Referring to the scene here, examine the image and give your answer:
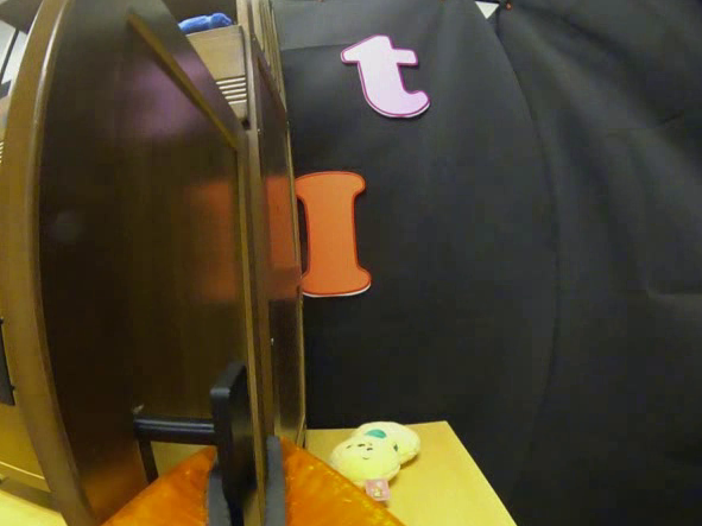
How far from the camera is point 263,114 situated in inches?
15.19

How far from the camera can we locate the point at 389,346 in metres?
0.92

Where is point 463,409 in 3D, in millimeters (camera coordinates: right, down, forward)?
(312, 410, 888)

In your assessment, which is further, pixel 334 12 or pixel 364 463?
pixel 334 12

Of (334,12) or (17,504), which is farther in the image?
(334,12)

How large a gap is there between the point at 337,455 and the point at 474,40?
122.9 centimetres

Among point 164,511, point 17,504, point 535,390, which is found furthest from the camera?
point 535,390

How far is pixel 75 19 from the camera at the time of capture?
7.6 centimetres

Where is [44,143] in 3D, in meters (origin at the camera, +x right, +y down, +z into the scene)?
(-0.082, -0.041, 0.076)

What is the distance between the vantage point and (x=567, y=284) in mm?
806

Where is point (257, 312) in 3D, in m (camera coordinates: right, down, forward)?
(-0.085, 0.052, 0.337)

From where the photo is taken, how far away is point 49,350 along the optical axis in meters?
0.08

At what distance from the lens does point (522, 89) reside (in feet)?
2.90

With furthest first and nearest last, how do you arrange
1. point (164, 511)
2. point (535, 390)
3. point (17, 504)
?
point (535, 390) > point (17, 504) > point (164, 511)

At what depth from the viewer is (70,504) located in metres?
0.07

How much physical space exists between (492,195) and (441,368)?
19.43 inches

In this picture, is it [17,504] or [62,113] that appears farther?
[17,504]

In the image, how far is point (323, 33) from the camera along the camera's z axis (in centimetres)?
91.4

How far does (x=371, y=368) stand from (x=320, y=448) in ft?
0.86

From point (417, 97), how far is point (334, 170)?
1.073 feet

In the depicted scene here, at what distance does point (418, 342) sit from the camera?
911 mm

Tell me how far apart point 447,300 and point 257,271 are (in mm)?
660

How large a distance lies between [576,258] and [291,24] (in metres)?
1.03
